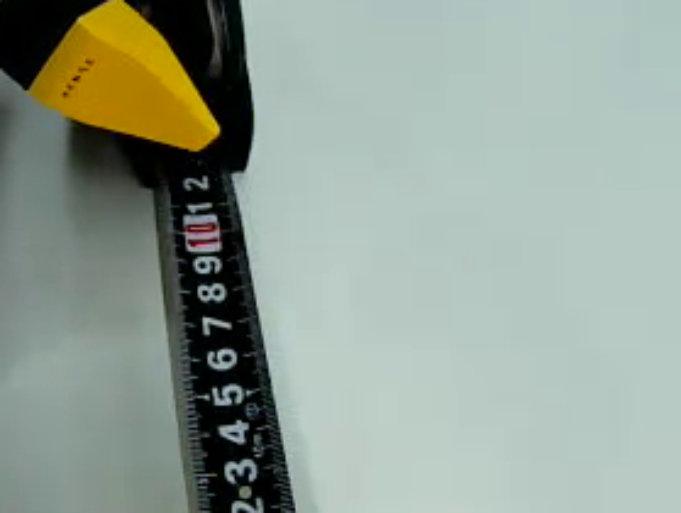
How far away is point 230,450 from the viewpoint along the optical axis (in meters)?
0.110

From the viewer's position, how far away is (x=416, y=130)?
0.629 feet

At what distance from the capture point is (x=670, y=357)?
0.161 metres

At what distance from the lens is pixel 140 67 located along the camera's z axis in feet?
0.376

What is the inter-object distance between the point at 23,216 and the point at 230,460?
11.8cm

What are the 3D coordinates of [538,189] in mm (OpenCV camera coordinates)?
(76, -26, 187)

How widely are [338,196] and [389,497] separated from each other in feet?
0.317

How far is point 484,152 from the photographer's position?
7.51 inches

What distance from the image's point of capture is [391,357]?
5.88 inches

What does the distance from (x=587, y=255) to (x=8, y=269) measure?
0.204m

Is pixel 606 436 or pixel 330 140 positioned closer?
pixel 606 436

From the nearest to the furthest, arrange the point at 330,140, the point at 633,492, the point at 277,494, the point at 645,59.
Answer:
the point at 277,494 < the point at 633,492 < the point at 330,140 < the point at 645,59

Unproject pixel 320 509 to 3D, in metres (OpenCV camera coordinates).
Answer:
(-0.004, 0.067, 0.127)

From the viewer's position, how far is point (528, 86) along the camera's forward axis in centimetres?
21.4

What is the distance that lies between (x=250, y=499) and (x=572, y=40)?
0.261 m

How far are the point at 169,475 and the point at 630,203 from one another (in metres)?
0.198

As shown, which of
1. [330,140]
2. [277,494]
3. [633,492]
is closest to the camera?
[277,494]

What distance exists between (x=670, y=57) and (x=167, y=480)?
1.112 ft

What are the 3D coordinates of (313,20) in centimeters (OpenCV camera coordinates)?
(-0.9, -10.7, 21.8)

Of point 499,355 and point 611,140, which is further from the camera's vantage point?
point 611,140

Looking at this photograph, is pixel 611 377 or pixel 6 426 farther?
pixel 611 377

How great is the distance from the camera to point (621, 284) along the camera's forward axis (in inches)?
6.78

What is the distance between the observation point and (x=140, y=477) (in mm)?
124
